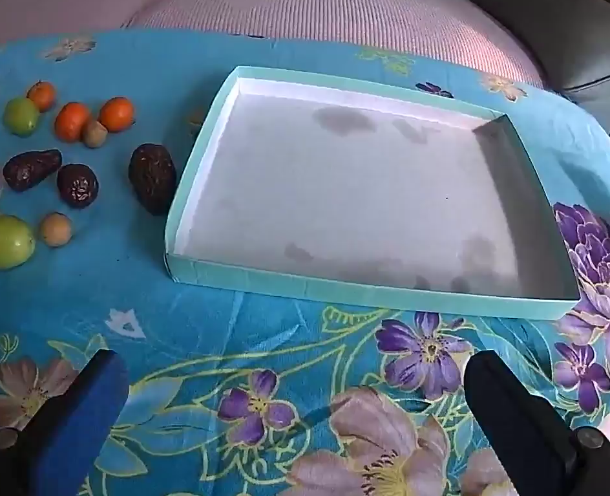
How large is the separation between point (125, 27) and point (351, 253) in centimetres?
62.6

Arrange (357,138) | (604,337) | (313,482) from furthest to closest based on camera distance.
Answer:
(357,138), (604,337), (313,482)

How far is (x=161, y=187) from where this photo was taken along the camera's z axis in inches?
11.00

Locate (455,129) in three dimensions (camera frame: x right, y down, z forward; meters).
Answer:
(0.149, -0.116, 0.359)

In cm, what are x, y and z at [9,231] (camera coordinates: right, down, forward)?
(-21.8, -1.1, 23.3)

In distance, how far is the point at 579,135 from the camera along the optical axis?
1.224 feet

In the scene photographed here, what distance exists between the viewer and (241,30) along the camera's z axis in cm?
50.6

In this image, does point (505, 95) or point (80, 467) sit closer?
point (80, 467)

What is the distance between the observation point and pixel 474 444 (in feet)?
0.635

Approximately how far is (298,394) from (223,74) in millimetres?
354

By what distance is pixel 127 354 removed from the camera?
0.219 metres

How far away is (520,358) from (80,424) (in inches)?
9.81

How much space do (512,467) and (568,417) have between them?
0.615 ft

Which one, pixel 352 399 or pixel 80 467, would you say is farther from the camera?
pixel 352 399

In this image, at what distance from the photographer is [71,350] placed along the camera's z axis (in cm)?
21.6

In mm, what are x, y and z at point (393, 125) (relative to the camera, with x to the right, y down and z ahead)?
(84, -116, 357)

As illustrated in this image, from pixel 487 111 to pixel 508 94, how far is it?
90 mm

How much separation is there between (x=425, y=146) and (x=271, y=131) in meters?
0.140

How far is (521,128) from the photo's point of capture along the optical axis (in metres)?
0.371

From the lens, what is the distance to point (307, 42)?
46.1cm

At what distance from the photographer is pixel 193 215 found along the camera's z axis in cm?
28.3

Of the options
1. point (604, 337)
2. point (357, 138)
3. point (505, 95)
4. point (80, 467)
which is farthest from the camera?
point (505, 95)

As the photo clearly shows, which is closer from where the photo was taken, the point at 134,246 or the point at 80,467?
the point at 80,467
